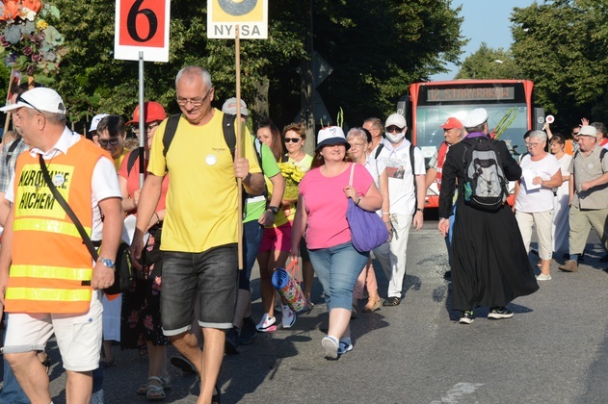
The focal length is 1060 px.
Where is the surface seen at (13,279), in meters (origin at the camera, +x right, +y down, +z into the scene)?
(-1.37, 0.37, 5.05)

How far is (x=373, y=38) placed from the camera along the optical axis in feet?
119

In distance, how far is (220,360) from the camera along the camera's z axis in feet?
19.2

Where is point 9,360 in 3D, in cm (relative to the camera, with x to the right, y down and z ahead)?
(-142, 76, 515)

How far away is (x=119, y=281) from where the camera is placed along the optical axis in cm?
524

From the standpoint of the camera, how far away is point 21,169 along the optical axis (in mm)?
5179

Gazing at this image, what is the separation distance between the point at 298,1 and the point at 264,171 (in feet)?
76.3

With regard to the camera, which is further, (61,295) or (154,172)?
(154,172)

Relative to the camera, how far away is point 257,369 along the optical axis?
24.4 feet

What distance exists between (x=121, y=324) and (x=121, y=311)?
0.09 metres

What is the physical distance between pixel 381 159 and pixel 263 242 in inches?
83.1

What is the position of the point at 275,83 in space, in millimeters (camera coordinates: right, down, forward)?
(-909, -3742, 33472)

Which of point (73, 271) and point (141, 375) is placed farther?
point (141, 375)

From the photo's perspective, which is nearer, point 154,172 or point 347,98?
point 154,172

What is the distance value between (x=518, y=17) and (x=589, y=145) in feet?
180

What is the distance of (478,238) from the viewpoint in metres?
9.19

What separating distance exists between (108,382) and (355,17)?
2878 cm

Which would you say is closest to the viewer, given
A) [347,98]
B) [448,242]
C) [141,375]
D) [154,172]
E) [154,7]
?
[154,172]

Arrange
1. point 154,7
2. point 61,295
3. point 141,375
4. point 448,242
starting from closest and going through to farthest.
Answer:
point 61,295, point 141,375, point 154,7, point 448,242

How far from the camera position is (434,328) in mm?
8996

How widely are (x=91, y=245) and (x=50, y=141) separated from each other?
536mm

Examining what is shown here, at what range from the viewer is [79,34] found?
30.0 m

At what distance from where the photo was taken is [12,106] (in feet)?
16.7
